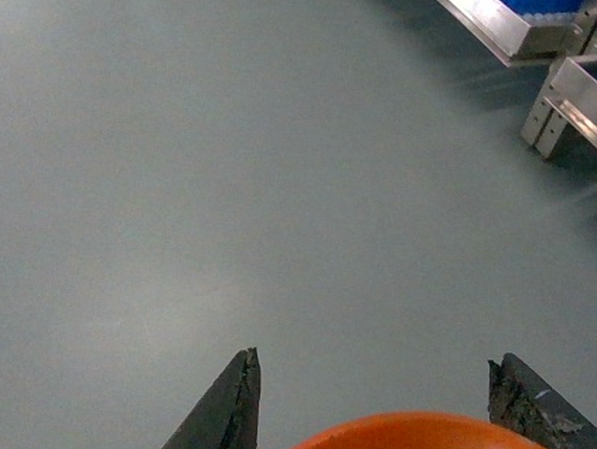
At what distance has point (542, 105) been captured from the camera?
141.7 cm

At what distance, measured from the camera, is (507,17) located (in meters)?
1.266

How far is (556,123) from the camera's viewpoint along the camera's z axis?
4.608 feet

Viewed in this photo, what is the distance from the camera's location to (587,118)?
1.140 metres

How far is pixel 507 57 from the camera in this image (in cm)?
128.5

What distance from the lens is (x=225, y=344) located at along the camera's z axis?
111.1 centimetres

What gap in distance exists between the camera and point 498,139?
1.560 m

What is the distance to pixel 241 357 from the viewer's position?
0.091 m

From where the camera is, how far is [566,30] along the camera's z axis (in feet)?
4.179
